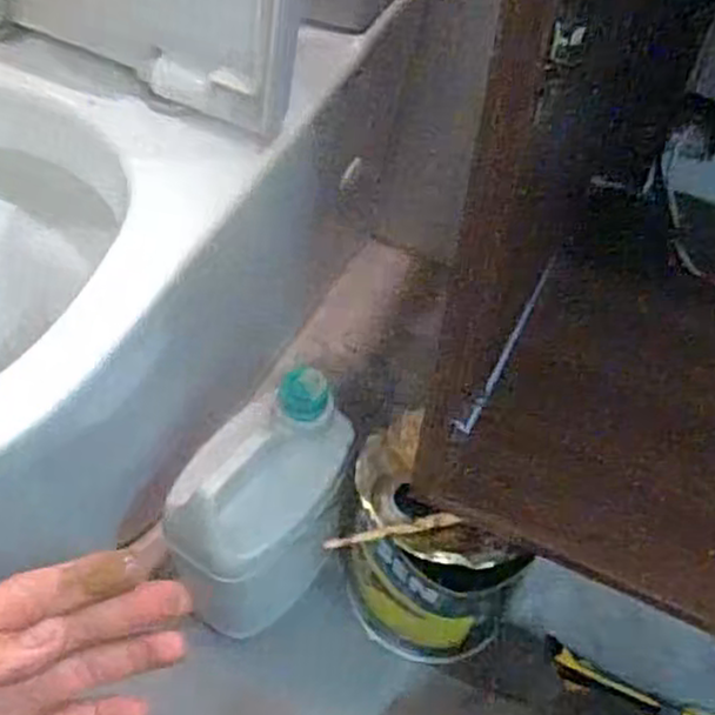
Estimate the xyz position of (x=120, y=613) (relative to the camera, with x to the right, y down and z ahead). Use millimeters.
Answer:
(-95, 103, 345)

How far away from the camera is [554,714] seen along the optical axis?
767 millimetres

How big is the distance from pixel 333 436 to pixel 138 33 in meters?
0.346

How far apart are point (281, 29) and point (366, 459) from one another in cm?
32.7

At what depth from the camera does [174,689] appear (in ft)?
2.560

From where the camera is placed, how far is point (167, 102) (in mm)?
648

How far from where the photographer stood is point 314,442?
2.349 ft

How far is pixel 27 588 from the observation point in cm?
33.1

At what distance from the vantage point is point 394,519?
2.131 ft

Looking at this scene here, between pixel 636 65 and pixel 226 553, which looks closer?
pixel 226 553

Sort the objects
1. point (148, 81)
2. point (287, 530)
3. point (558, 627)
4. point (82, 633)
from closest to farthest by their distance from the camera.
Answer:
point (82, 633)
point (148, 81)
point (287, 530)
point (558, 627)

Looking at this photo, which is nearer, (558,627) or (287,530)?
(287,530)

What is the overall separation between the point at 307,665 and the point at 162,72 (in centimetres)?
53.5

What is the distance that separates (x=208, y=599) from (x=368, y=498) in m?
0.229

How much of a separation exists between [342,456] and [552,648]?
27.3cm

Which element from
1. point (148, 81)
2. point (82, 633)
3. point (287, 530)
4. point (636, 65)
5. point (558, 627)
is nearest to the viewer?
point (82, 633)

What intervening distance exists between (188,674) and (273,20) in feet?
1.850

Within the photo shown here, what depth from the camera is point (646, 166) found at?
0.792 metres

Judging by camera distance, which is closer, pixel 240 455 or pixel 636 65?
pixel 240 455

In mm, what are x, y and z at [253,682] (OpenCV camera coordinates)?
(-97, 303, 799)

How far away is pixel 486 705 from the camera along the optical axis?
781mm

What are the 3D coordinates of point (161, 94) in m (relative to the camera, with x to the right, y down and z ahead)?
(-0.143, -0.192, 0.637)

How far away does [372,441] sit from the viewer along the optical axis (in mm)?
711
